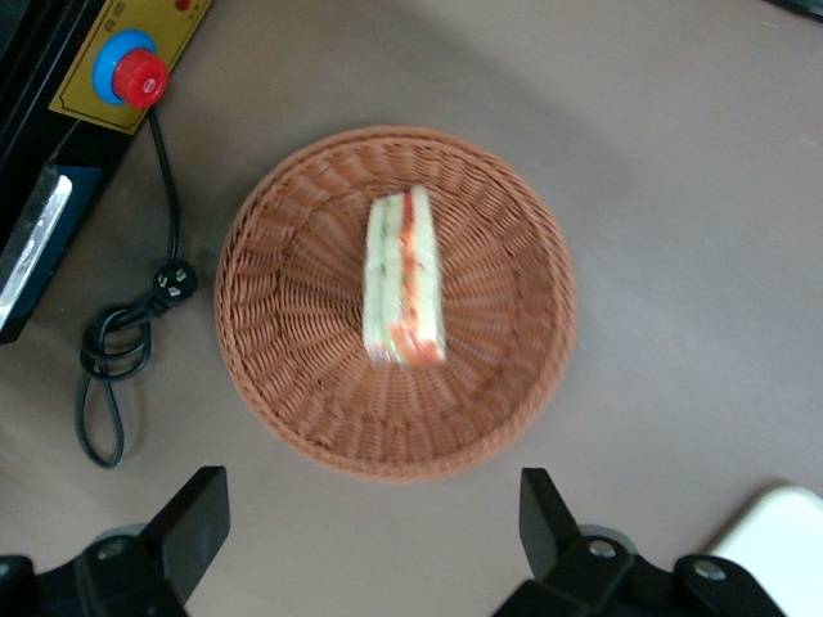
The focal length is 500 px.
Is the sandwich left or right of the gripper, and by how much in inches?
right: 0.2in
In the approach direction, what's the distance between the fingertips and the sandwich in inches?
approx. 7.8in
